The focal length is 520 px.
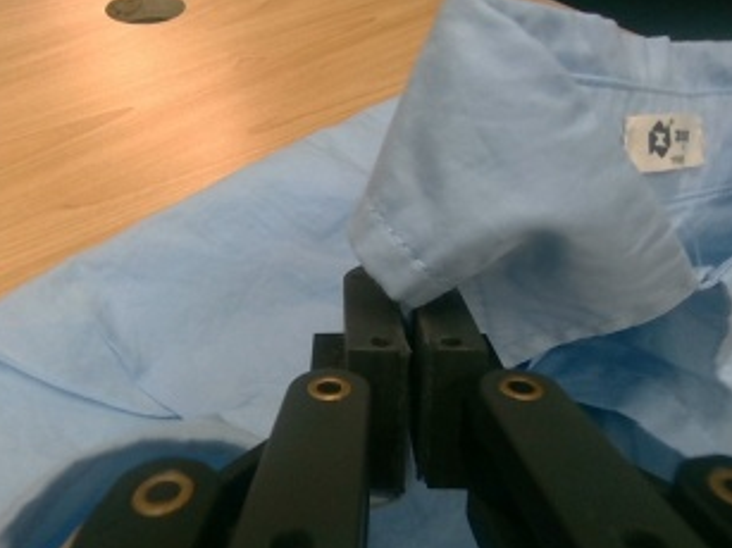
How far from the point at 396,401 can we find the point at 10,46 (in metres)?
0.322

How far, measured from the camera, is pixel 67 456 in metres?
0.124

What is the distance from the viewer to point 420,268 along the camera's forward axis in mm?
92

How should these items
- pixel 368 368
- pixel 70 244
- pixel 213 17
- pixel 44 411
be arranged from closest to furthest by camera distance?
pixel 368 368 < pixel 44 411 < pixel 70 244 < pixel 213 17

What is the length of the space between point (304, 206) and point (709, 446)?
0.498ft

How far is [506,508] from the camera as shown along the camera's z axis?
0.219ft

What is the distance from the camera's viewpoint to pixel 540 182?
8.7cm

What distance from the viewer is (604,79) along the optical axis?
101 mm

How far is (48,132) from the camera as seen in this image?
0.766ft

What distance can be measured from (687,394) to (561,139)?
0.398ft

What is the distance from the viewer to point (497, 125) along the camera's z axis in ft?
0.282

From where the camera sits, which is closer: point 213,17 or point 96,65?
point 96,65

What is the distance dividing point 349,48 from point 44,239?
206 millimetres

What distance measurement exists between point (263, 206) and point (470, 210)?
122 millimetres

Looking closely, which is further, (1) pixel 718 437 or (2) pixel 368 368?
(1) pixel 718 437

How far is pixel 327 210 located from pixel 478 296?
10.5 centimetres

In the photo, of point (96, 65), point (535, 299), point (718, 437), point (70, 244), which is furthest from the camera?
point (96, 65)

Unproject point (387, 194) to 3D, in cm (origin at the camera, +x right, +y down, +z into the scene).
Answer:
(0.4, -1.4, 9.2)

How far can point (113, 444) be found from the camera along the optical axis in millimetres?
115

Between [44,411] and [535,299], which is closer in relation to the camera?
[535,299]

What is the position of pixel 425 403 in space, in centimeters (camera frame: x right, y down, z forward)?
(0.9, 2.0, 8.1)

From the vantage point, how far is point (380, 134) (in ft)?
0.773

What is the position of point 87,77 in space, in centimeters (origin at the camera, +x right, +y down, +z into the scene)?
(-14.9, -10.5, 26.6)
